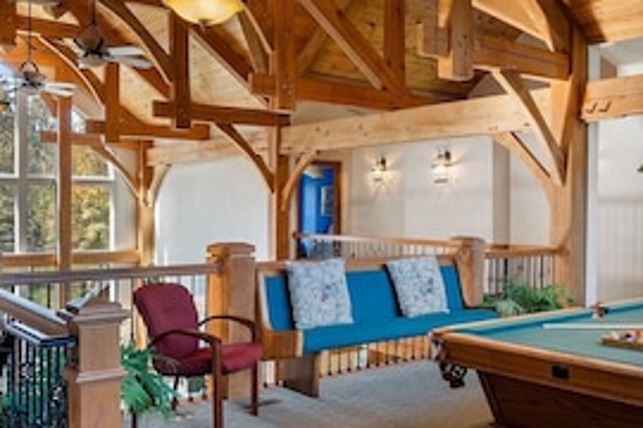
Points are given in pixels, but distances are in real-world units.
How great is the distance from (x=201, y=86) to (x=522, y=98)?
5572 millimetres

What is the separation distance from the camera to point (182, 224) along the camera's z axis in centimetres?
1229

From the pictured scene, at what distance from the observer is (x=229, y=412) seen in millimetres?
4702

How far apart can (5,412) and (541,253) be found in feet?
15.6

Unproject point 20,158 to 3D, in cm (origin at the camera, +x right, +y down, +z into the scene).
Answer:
(-489, -93, 1202)

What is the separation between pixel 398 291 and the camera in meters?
5.59

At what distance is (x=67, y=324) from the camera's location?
96.0 inches

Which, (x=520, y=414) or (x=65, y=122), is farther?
(x=65, y=122)

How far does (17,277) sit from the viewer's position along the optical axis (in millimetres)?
4257

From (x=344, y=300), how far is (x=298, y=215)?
5702 millimetres

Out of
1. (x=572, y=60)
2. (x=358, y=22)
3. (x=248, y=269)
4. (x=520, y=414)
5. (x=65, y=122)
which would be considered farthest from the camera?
(x=65, y=122)

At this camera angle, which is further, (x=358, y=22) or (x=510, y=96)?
(x=358, y=22)

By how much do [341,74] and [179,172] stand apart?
4.43 m

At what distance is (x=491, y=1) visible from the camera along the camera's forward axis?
608 centimetres

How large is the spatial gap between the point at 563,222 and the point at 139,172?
28.4 feet

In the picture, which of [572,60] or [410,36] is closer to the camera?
[572,60]

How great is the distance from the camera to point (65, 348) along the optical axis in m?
2.65

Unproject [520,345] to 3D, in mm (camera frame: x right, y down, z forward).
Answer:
(764, 502, 2701)

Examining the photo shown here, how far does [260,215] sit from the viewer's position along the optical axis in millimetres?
10513

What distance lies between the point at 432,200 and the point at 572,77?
380 cm

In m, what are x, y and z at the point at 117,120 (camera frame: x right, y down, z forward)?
(-2.84, -1.34, 10.26)

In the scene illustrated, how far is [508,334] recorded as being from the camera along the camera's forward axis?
308cm

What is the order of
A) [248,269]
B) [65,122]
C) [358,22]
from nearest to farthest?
[248,269] → [358,22] → [65,122]
